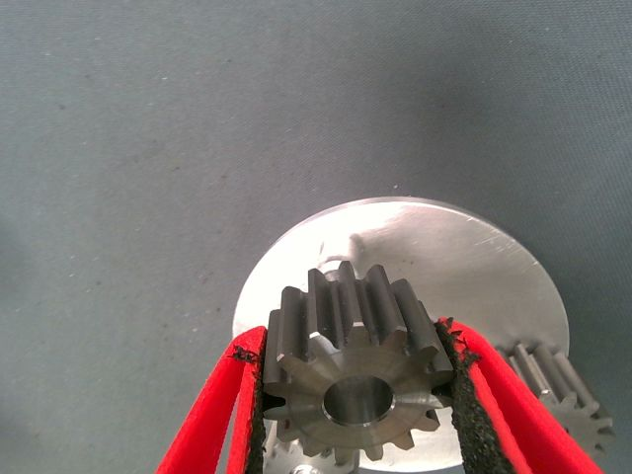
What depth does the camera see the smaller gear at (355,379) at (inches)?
3.3
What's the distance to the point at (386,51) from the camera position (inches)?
5.2
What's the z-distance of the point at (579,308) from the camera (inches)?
6.1
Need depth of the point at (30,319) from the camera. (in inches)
7.8
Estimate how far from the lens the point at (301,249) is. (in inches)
5.5
